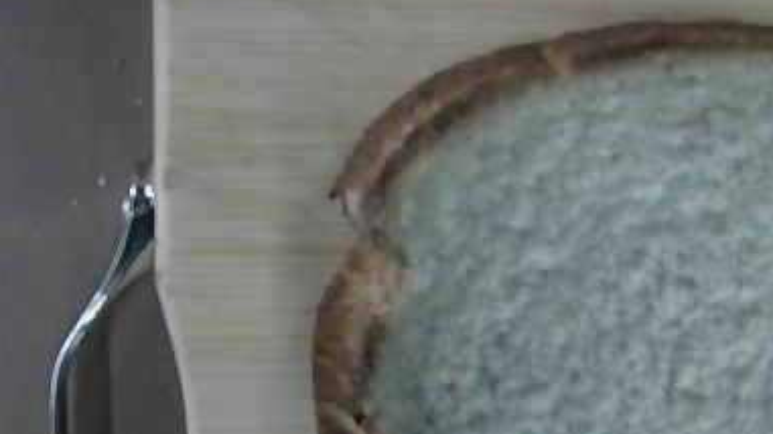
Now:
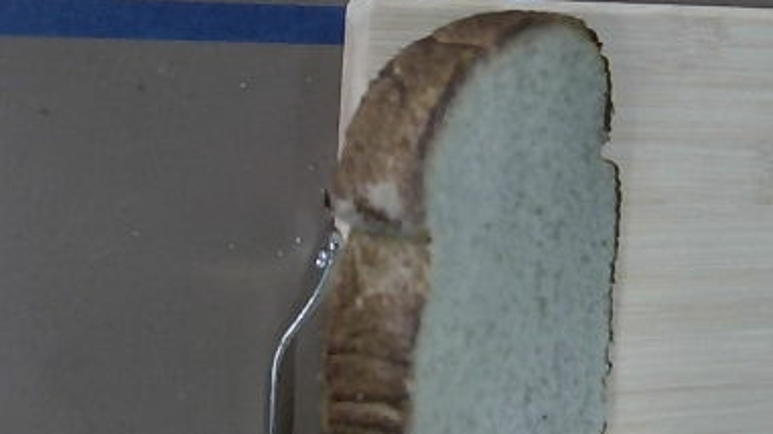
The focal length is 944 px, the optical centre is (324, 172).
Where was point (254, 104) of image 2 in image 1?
out of view
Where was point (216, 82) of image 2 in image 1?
out of view
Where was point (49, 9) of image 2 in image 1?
out of view
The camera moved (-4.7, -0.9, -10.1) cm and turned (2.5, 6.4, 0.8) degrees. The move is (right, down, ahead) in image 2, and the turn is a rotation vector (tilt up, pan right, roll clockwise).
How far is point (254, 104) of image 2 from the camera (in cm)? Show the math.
In image 1: out of view, so can't triangulate
Estimated depth ~ 24.3 cm
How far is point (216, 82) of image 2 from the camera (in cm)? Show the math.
In image 1: out of view, so can't triangulate
Estimated depth ~ 24.0 cm
